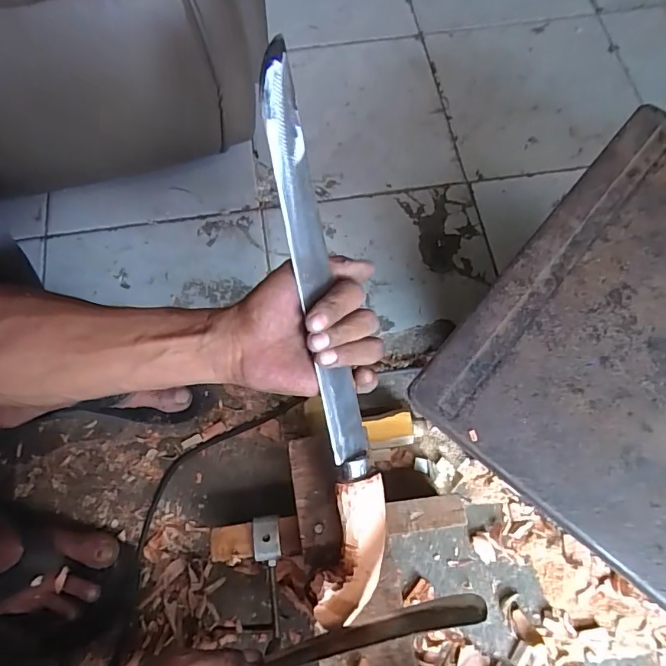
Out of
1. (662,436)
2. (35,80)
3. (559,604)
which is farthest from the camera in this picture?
(559,604)

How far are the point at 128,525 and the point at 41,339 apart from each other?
282 millimetres

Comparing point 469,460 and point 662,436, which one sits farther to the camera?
point 469,460

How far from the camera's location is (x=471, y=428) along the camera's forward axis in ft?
1.045

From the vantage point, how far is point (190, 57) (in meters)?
0.457

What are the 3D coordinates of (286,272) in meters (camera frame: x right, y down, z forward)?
(-0.034, -0.044, 0.337)

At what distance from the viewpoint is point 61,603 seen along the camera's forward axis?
45.8 centimetres

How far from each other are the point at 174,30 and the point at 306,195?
23.7cm

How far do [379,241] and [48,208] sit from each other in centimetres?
45.7

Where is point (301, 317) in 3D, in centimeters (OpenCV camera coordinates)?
(-2.4, -1.2, 34.8)

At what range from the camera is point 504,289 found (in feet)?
1.159

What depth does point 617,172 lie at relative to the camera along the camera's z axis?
0.385m

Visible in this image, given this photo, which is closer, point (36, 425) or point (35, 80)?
point (35, 80)

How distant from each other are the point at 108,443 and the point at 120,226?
296mm

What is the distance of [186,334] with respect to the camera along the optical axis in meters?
0.340

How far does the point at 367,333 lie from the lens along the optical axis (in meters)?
0.350

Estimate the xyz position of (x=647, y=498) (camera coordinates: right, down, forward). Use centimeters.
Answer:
(20.3, 10.7, 30.1)

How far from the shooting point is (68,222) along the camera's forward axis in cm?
63.2

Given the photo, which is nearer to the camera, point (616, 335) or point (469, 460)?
point (616, 335)

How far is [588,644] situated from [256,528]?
36.2 centimetres

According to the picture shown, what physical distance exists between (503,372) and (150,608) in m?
0.436

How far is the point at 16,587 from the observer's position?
0.447 metres

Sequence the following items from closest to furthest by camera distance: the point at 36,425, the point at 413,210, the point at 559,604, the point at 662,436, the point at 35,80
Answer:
the point at 662,436 < the point at 35,80 < the point at 559,604 < the point at 36,425 < the point at 413,210
